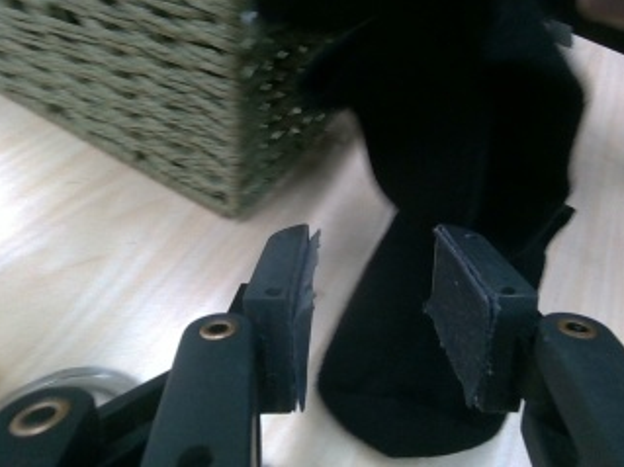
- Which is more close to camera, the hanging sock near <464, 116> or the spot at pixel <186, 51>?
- The hanging sock near <464, 116>
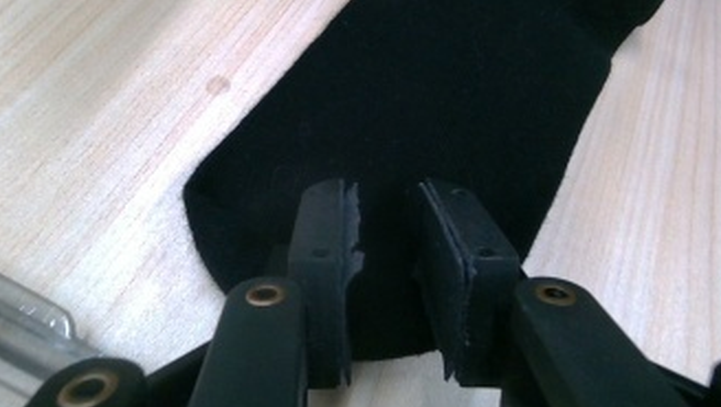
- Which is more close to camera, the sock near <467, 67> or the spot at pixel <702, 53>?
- The sock near <467, 67>
